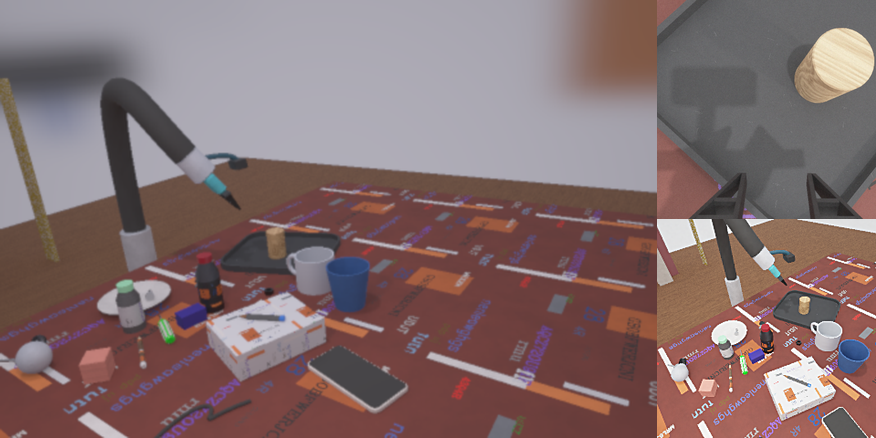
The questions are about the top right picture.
Which object, the tray near (757, 106) or the cylinder near (834, 65), has more distance to the camera?
The tray
Could you estimate how far the point at (734, 18) is from the camera in centimeters?
23.8 cm
Could you estimate how far the point at (707, 52) is from the camera in centimeters?
23.3 cm
How far away does the point at (786, 135) sit from the point where this was shot in centimeters?
23.0 cm
I'm checking: the point at (751, 195) further than 52 cm from the camera? Reply YES or NO.
NO
So how far is the tray near (757, 106) from the cylinder near (834, 65) in centimeters?
9.0 cm
I'd like the distance from the camera to the point at (705, 72). Answer in centimeters.
23.0 cm
